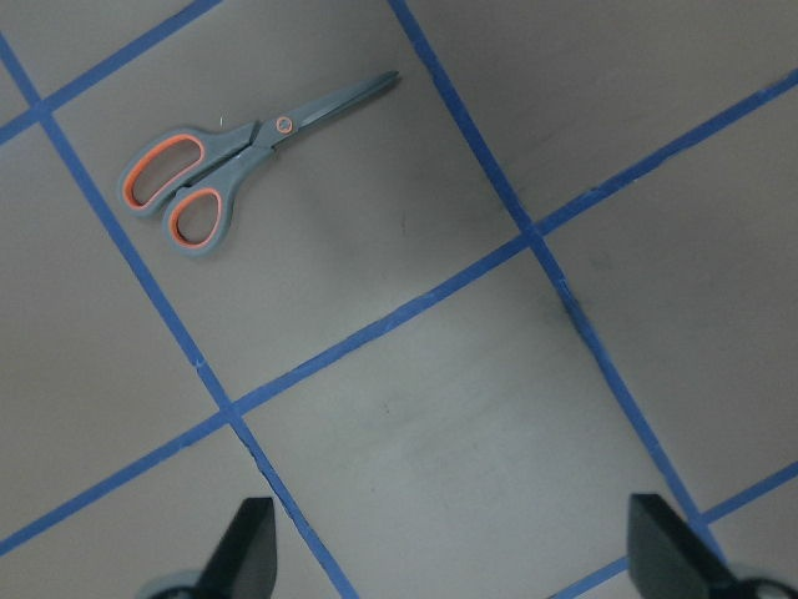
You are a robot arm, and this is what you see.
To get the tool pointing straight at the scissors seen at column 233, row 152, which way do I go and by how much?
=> left 12.4 centimetres, up 13.2 centimetres
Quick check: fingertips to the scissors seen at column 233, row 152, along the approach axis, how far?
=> 23.5 centimetres
